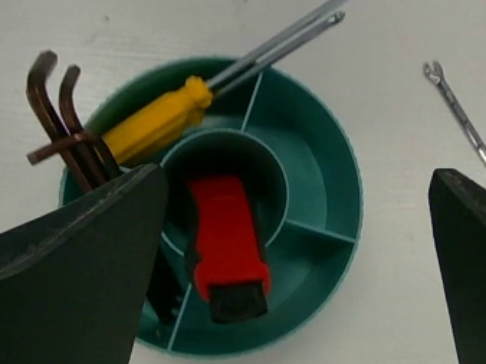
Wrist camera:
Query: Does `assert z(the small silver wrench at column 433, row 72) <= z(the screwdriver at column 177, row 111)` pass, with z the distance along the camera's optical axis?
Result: No
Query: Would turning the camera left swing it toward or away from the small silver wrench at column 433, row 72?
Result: Away from
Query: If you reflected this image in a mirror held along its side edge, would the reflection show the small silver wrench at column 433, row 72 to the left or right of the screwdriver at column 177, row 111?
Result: Left
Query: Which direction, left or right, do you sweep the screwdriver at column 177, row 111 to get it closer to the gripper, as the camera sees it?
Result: Right
